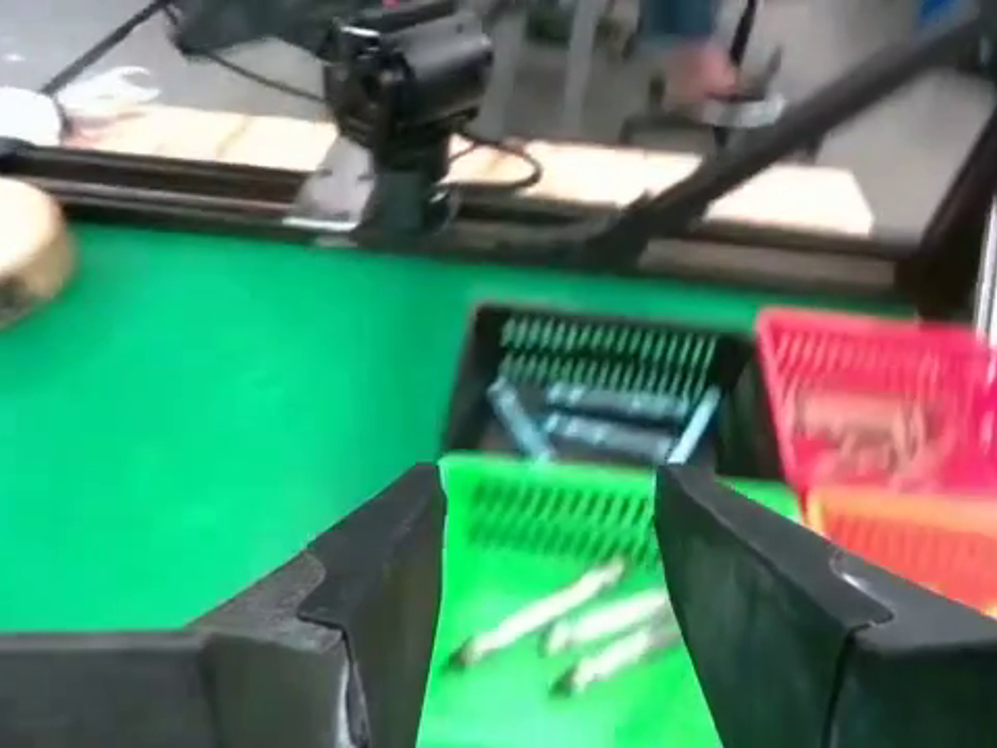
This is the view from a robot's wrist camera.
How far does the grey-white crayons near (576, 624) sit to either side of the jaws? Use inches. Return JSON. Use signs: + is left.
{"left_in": -1.1}

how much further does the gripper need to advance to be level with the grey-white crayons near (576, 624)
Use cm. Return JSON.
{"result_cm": 14.0}

